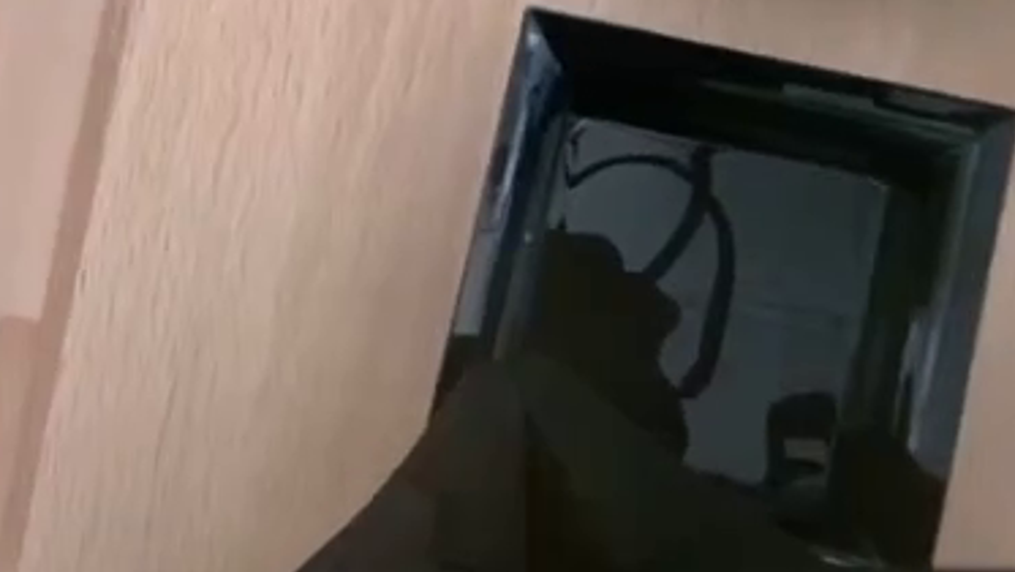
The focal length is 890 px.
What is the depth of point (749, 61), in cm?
11.5
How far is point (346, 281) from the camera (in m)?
0.13
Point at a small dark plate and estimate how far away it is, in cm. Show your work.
Location: (768, 140)
Opposite edges: (476, 239), (972, 343)
Apparent size = sqrt((972 - 476)^2 + (343 - 239)^2) = 507 px
Physical size: about 6.8 cm
Distance = focal length * physical size / apparent size = 890 * 6.8 / 507 = 11.9 cm
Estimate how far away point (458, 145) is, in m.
0.13
